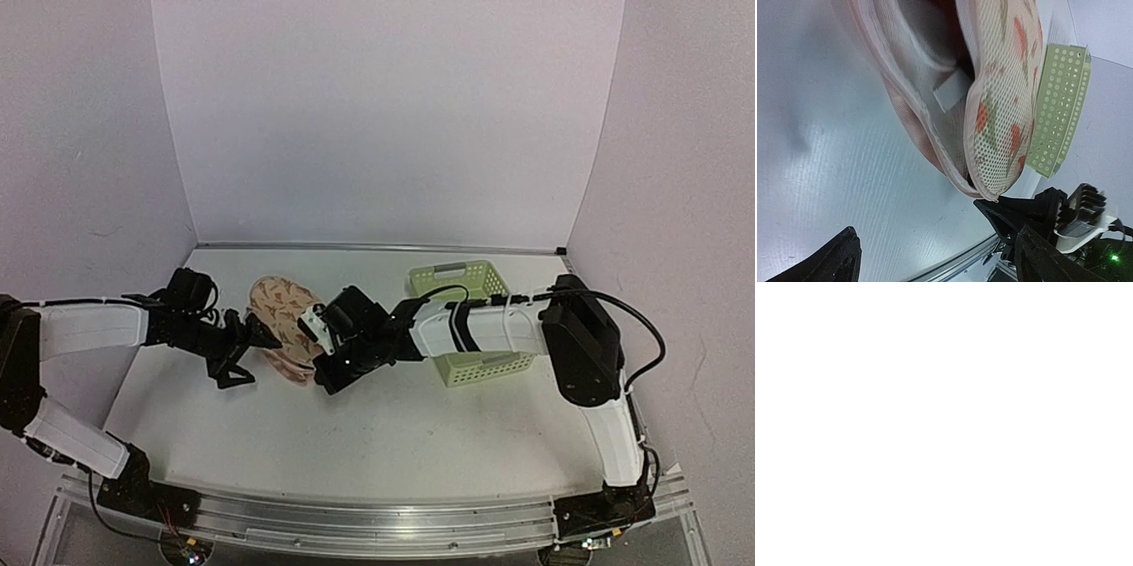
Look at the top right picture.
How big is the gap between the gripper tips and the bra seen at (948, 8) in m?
0.173 m
